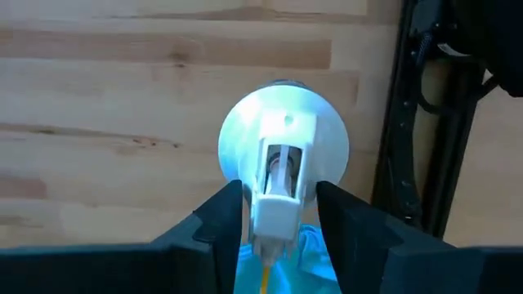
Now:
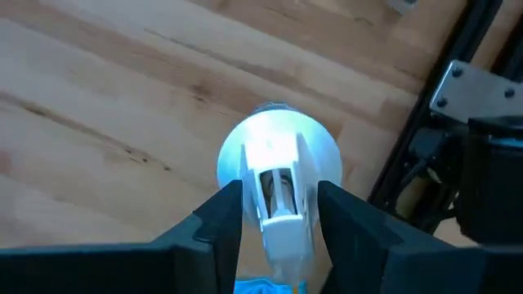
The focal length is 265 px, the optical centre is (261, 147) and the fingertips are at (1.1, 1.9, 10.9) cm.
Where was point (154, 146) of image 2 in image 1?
[155, 130]
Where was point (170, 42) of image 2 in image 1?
[133, 19]
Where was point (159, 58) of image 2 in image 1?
[130, 40]
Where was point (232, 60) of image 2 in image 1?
[197, 14]
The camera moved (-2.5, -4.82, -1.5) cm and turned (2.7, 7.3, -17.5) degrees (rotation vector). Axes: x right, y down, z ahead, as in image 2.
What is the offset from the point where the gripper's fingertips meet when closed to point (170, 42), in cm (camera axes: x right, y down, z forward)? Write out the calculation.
Same point in image 1: (133, 19)
Lens distortion: small
With the camera's turn undone = (133, 19) rotated by (-2.7, -7.3, 17.5) degrees = (139, -12)
Shift in y = -12 - 42 = -54 px
Pixels from centre = -12 - 147 = -159 px
Depth = (focal length * move down - pixels from centre * move ahead) / shift = (265 * (-4.82) - (-159) * (-1.5)) / (-54) = (-1277.3 - 238.5) / (-54) = -1515.8 / (-54) = 28.1 cm
Right of the camera ≈ -9.8 cm
Down from the camera ≈ -11.3 cm
Offset = (right, down, depth) - fingertips = (-9.8, -11.3, 28.1) - (1.1, 1.9, 10.9) = (-10.9, -13.2, 17.2) cm
Between the fingers? no
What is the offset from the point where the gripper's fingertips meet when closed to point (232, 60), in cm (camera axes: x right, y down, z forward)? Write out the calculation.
Same point in image 1: (197, 14)
Lens distortion: small
With the camera's turn undone = (197, 14) rotated by (-2.7, -7.3, 17.5) degrees = (205, 7)
Shift in y = 7 - 60 = -53 px
Pixels from centre = 7 - 147 = -140 px
Depth = (focal length * move down - pixels from centre * move ahead) / shift = (265 * (-4.82) - (-140) * (-1.5)) / (-53) = (-1277.3 - 210) / (-53) = -1487.3 / (-53) = 28.1 cm
Right of the camera ≈ -3.1 cm
Down from the camera ≈ -9.4 cm
Offset = (right, down, depth) - fingertips = (-3.1, -9.4, 28.1) - (1.1, 1.9, 10.9) = (-4.2, -11.3, 17.2) cm
Between the fingers? no
